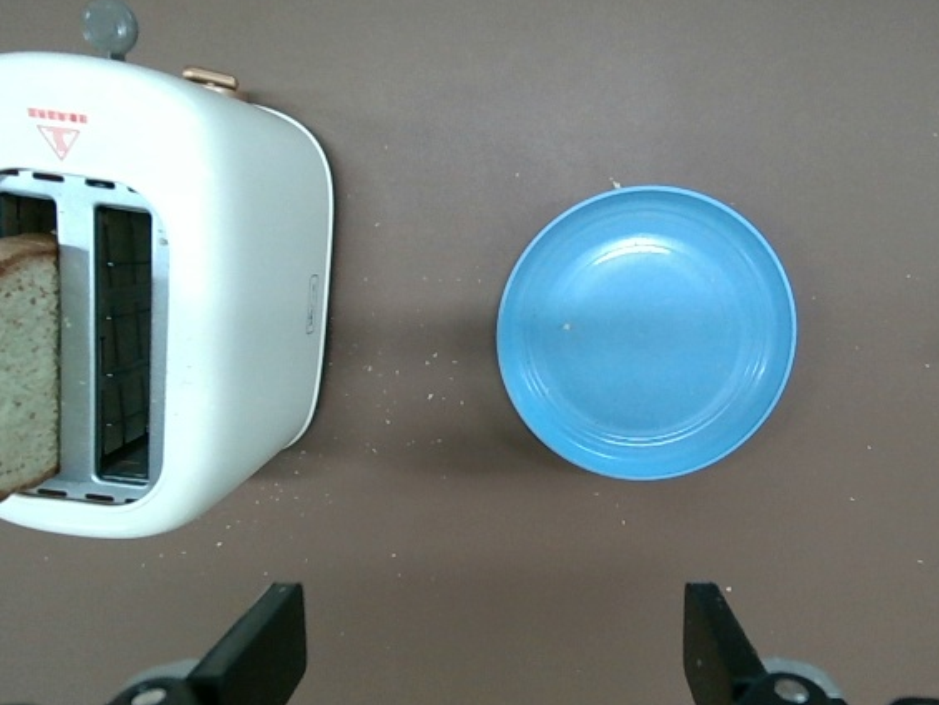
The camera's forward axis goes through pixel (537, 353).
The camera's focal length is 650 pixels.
Tell me the x, y, z offset in centimeters from the gripper's fingertips to the slice, along camera axes x right, y up, z backward. Answer: (-20.3, 10.3, -10.3)
In the camera frame (x right, y up, z backward), what are the coordinates of the toaster if the origin is placed at the point where the gripper's fingertips meet? Use centimeters. Answer: (-14.2, 13.0, -11.1)
